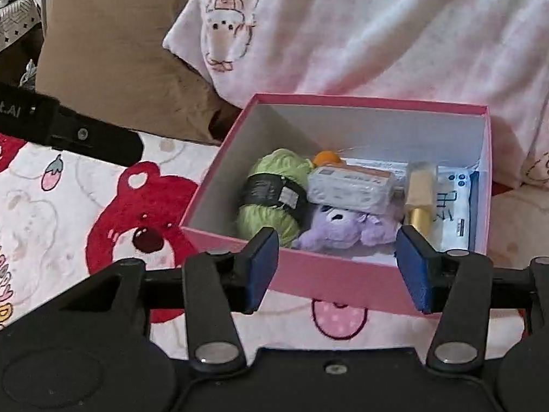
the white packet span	3.6 in
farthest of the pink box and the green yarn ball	The green yarn ball
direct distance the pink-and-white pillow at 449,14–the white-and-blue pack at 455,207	8.3 in
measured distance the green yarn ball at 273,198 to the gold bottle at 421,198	6.1 in
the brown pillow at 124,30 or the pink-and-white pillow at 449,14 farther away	The brown pillow
